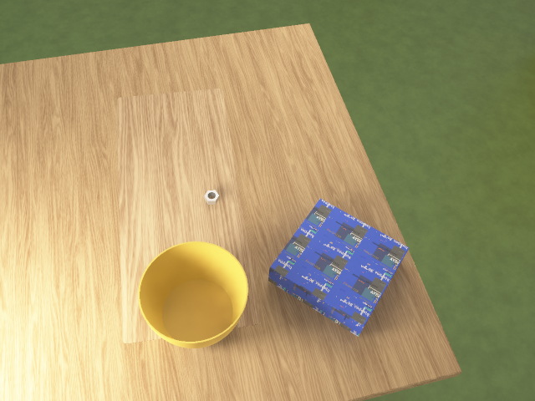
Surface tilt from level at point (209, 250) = 83 degrees
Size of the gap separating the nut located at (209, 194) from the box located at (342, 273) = 179 mm
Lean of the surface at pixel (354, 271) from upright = 90 degrees
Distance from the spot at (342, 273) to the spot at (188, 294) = 280 mm
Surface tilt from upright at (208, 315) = 90 degrees
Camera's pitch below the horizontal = 57 degrees
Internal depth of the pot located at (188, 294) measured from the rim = 98 mm
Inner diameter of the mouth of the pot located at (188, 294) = 173 mm
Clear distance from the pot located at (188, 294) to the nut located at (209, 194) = 152 mm
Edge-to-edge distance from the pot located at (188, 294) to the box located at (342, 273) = 58 mm
